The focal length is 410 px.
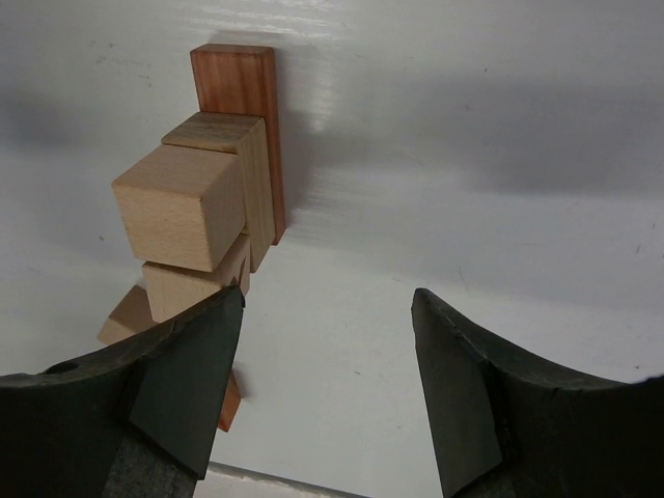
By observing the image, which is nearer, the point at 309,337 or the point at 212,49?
the point at 212,49

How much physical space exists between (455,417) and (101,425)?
7.1 centimetres

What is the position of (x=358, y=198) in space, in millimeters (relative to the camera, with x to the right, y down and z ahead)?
(9, -23, 195)

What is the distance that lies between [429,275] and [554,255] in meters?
0.06

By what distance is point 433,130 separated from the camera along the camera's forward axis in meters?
0.17

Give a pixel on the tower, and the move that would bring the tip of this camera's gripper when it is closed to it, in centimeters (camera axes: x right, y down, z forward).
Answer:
[213,171], offset (-3.5, -4.3, -1.9)

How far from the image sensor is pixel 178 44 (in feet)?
0.55

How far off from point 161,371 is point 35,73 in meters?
0.18

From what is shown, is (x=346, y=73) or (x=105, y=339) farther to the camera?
(x=105, y=339)

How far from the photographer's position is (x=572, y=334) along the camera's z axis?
0.22m

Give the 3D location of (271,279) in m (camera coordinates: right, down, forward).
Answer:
(-0.040, 0.019, 0.239)

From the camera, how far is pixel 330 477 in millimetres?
384

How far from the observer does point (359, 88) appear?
16.4 cm

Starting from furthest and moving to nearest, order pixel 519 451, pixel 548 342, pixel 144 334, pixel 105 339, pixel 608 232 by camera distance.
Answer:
pixel 105 339
pixel 548 342
pixel 608 232
pixel 144 334
pixel 519 451

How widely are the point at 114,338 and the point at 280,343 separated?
104 mm

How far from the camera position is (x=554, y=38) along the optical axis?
14.1 centimetres

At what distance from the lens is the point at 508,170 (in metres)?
0.17

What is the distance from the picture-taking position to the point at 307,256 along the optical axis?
22.3 centimetres
